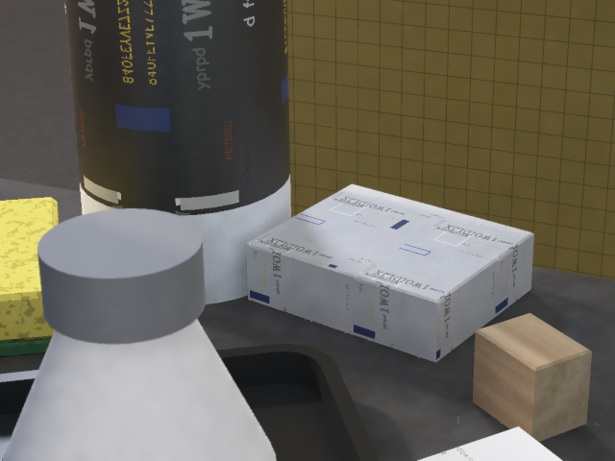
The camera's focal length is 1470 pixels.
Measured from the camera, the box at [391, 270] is 56.2 cm away.
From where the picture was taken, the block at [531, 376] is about 48.8 cm away.
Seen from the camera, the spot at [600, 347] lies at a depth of 56.0 cm.
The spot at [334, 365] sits 51.7 cm from the camera.
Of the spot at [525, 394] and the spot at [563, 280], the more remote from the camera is the spot at [563, 280].
